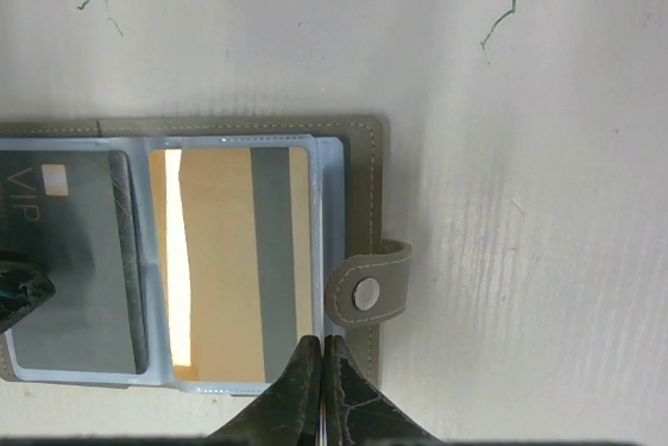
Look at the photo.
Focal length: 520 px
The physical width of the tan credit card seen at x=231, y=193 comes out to 5.4 centimeters.
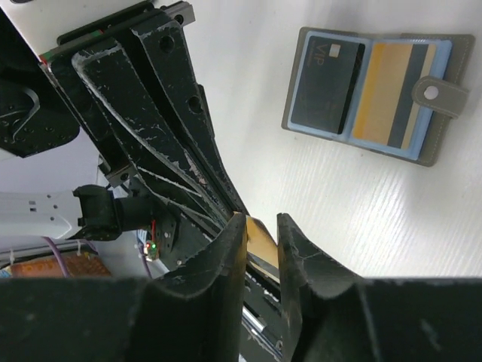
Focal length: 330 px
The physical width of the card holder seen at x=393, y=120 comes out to 10.1 centimeters.
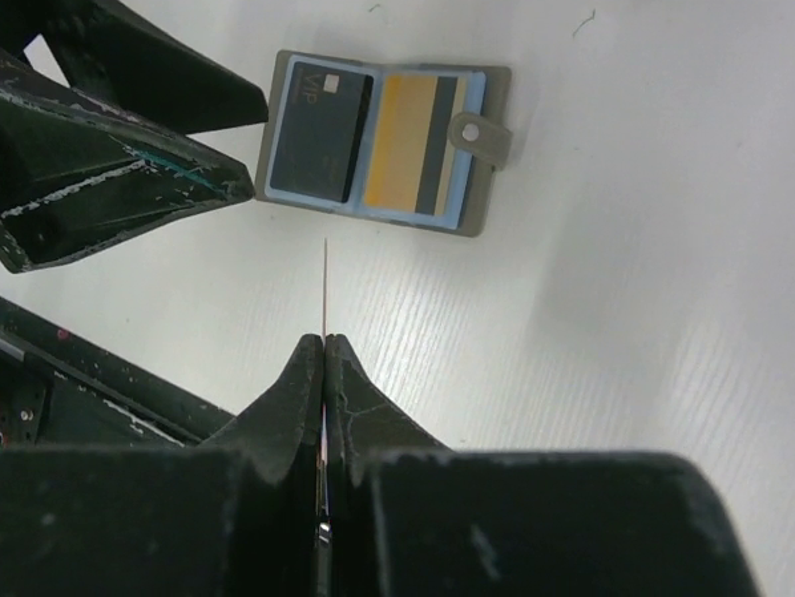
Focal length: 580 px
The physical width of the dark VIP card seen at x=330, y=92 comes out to 5.4 centimeters.
